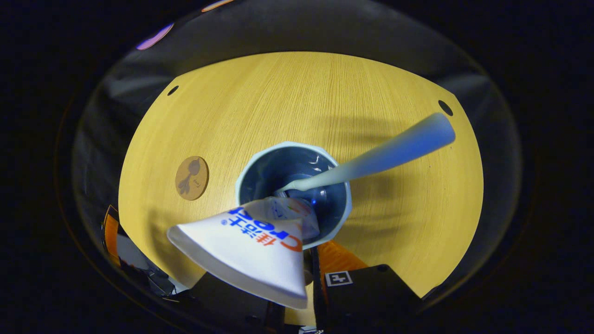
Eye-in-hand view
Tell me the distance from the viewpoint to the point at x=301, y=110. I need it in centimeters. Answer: About 22.2 centimeters.
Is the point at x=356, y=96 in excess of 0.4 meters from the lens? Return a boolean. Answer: false
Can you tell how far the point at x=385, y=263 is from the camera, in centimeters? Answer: About 14.8 centimeters from the camera.
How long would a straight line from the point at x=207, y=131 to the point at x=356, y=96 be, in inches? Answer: My estimate is 10.9 inches.
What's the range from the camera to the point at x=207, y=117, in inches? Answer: Maybe 9.4 inches.
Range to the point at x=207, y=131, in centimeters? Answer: Around 22.8 centimeters.
